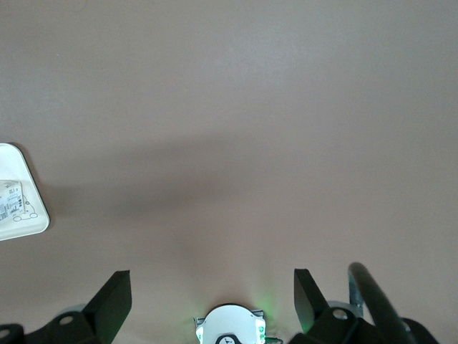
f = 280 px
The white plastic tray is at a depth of 65.3 cm.
